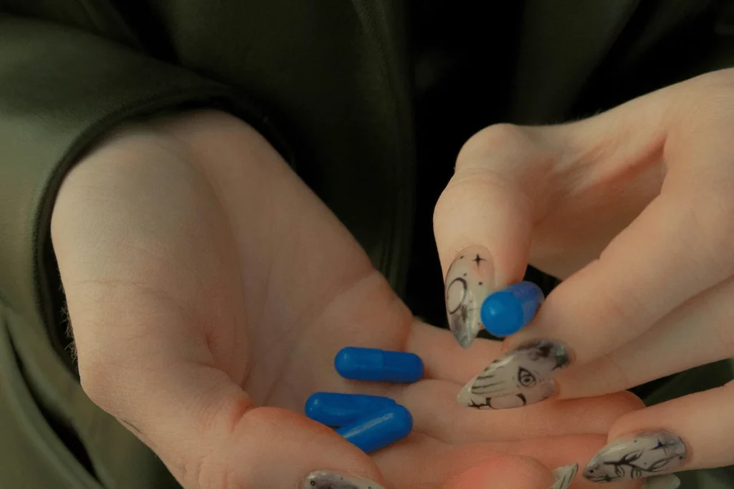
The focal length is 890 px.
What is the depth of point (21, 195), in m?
0.193
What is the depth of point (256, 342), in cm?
21.7
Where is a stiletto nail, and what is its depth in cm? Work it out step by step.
Location: (517, 377)
Opposite edges: (461, 402), (568, 353)
Apparent span = √((568 - 461)² + (402 - 353)²) = 118 px
True span ≈ 2.2 cm
Distance from the camera = focal length · true span / apparent span = 890 · 2.2 / 118 = 16.6 cm
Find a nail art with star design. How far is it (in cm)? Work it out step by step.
Location: (468, 293)
Opposite edges: (460, 344), (477, 245)
Apparent span = √((477 - 460)² + (344 - 245)²) = 100 px
True span ≈ 1.9 cm
Distance from the camera = focal length · true span / apparent span = 890 · 1.9 / 100 = 16.9 cm
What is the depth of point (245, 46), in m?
0.230
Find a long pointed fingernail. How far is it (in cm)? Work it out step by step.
Location: (637, 457)
Opposite edges: (583, 470), (684, 446)
Apparent span = √((684 - 583)² + (470 - 446)²) = 104 px
True span ≈ 2.0 cm
Distance from the camera = focal length · true span / apparent span = 890 · 2.0 / 104 = 17.1 cm
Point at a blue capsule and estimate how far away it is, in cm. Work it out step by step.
Location: (343, 407)
Opposite edges: (305, 409), (395, 404)
Apparent span = √((395 - 305)² + (409 - 404)²) = 90 px
True span ≈ 2.1 cm
Distance from the camera = focal length · true span / apparent span = 890 · 2.1 / 90 = 20.8 cm
